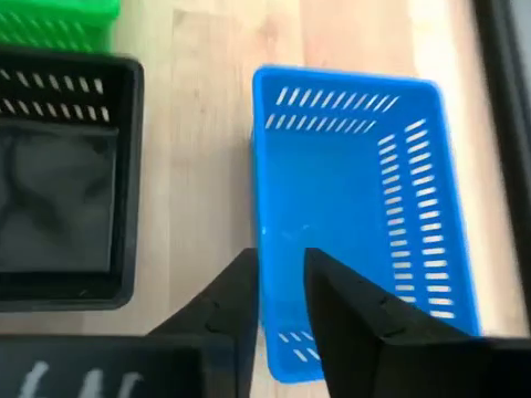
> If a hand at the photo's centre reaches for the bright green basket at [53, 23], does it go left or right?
left
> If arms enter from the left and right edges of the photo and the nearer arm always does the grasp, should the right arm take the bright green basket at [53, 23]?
no
